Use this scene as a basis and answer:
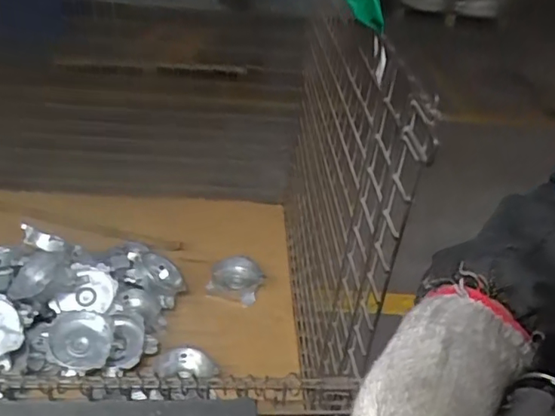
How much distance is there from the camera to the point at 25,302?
1159 mm

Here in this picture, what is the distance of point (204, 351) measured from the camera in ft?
3.976

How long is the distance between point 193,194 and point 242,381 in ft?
4.036

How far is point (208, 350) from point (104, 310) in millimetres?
255

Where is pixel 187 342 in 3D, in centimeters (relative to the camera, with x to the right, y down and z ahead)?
(-21.2, 31.7, 125.6)

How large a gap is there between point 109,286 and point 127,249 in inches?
7.55

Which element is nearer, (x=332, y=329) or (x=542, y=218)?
(x=542, y=218)

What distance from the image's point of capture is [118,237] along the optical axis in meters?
1.655

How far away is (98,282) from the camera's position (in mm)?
1234

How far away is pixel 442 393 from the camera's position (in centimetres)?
20.4

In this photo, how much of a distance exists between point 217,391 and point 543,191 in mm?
491

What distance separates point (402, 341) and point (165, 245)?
1.326 m

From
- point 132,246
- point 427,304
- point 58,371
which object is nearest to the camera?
point 427,304

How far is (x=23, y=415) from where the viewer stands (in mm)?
345

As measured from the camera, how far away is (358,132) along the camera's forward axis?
0.801 metres

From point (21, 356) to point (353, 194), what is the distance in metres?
0.772

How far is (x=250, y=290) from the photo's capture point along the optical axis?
1.362m

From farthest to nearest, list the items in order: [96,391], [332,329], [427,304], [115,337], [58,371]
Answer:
[115,337]
[58,371]
[332,329]
[96,391]
[427,304]

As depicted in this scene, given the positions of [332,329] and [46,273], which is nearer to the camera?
[332,329]

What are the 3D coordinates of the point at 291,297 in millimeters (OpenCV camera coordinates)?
(37, 236, 1411)

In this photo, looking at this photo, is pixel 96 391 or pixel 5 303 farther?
pixel 5 303

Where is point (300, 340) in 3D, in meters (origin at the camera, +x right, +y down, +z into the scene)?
(0.056, 0.322, 1.299)

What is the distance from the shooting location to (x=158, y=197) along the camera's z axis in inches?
72.95
